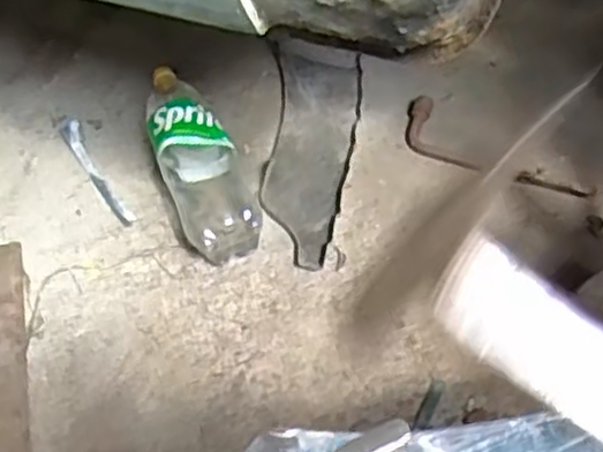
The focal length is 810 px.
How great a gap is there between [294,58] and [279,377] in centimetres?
57.4

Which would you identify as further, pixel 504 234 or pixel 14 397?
pixel 504 234

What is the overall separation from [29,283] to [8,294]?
28 millimetres

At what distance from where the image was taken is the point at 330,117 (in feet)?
3.941

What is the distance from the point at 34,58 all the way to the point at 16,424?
634 mm

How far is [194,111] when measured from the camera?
3.517ft

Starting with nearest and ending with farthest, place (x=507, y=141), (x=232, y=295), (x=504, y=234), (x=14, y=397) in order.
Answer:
(x=14, y=397), (x=232, y=295), (x=504, y=234), (x=507, y=141)

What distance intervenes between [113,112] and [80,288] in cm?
31.7

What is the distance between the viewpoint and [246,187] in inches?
41.90

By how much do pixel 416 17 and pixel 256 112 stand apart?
656 millimetres

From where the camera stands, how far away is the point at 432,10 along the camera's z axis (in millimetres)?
554

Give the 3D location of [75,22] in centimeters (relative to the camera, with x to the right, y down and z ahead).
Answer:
(-36.3, -32.7, 130.9)

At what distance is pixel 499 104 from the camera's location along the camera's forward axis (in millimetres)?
1217

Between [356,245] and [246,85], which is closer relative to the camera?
[356,245]

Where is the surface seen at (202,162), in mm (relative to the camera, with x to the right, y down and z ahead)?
(-131, -84, 1073)

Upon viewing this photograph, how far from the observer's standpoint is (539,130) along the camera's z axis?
1180 millimetres

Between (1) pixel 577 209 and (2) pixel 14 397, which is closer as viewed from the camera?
(2) pixel 14 397

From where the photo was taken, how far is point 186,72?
1260mm

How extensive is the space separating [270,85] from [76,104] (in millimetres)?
287

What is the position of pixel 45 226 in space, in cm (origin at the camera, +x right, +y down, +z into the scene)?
(-32.5, 0.1, 103.8)

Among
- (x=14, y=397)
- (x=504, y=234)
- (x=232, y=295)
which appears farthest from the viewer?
(x=504, y=234)

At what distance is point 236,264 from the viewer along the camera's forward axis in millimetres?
1004

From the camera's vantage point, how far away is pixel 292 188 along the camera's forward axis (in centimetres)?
109.6
